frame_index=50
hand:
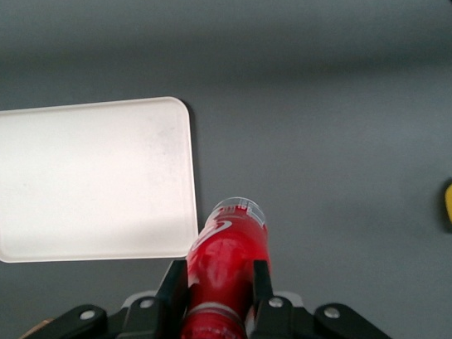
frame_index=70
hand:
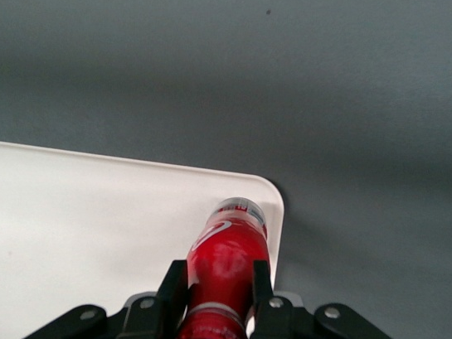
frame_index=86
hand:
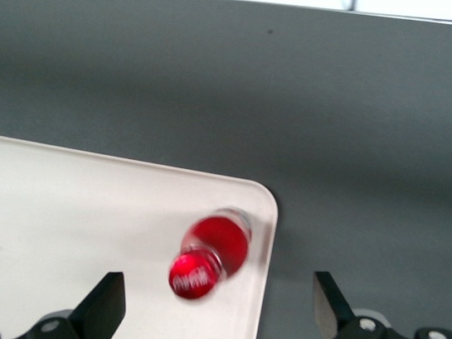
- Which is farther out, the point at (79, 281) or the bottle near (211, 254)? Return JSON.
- {"value": "point at (79, 281)"}
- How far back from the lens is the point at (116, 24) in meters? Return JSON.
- {"value_m": 0.390}
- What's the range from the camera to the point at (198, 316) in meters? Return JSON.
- {"value_m": 0.358}
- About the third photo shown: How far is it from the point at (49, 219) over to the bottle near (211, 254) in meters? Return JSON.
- {"value_m": 0.245}
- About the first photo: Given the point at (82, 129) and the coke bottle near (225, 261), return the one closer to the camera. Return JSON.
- {"value": "coke bottle near (225, 261)"}
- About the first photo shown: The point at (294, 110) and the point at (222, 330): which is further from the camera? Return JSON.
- {"value": "point at (294, 110)"}
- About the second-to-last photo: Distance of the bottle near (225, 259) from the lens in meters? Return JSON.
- {"value_m": 0.150}
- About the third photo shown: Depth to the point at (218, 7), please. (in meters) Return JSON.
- {"value_m": 0.380}
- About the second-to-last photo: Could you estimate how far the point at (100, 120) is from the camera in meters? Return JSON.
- {"value_m": 0.362}
